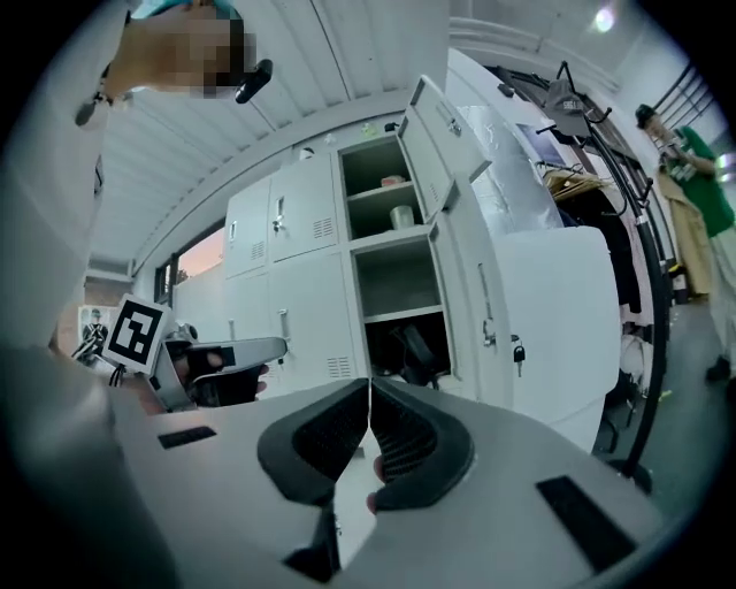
Query: How far does the camera sit from the open locker at <347, 249>?
Result: 52.6 cm.
Query: How far is the point at <312, 254> from where the picture was taken?
Result: 54.9 cm.
Query: Need depth of the point at <293, 374> from the camera.
Result: 52.0 cm.
Query: For my depth test, please say which of the point at <446, 290> and the point at <289, 331> is the farther object.
Result: The point at <289, 331>.
Query: Let me know the depth of the shelf at <389, 236>.
Result: 50.4 cm.
Query: dist the shelf at <389, 236> to the point at <312, 254>?
Result: 25.4 cm.
Query: Nearer to camera: the point at <421, 158>, or the point at <277, 239>?
Result: The point at <421, 158>.
Query: Say how far the point at <390, 254> is from the open locker at <347, 249>.
Result: 18.2 cm.
